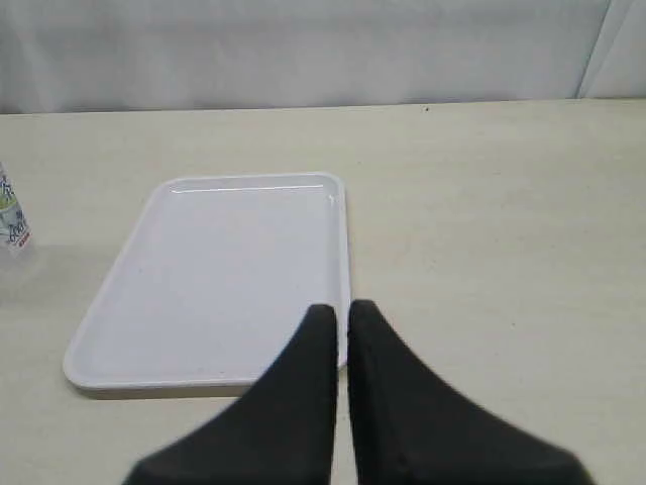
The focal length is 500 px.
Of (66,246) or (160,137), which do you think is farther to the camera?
(160,137)

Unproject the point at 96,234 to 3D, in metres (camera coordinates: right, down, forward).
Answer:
(-0.217, 0.012, 0.482)

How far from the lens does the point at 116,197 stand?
0.536 metres

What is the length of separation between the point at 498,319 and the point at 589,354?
0.205 feet

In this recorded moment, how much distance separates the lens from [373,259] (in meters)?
0.436

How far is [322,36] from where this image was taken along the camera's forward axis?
673mm

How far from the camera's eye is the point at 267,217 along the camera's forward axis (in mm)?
494

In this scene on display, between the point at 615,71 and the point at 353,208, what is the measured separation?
0.457 metres

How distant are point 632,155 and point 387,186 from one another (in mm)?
291

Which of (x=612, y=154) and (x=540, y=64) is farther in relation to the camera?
(x=540, y=64)

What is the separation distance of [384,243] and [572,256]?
0.528 ft

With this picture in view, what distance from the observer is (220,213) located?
50.2cm

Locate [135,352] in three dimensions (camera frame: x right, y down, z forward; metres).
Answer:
(-0.133, 0.093, 0.359)

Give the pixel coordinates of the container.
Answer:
(11, 216)

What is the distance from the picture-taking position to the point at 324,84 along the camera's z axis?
71.3 cm

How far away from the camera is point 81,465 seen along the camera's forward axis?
0.960 ft

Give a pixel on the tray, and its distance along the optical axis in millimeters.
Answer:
[202,197], 528 millimeters

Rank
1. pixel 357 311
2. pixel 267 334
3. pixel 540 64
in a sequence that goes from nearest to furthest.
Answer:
1. pixel 357 311
2. pixel 267 334
3. pixel 540 64

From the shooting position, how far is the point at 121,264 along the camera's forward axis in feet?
1.419
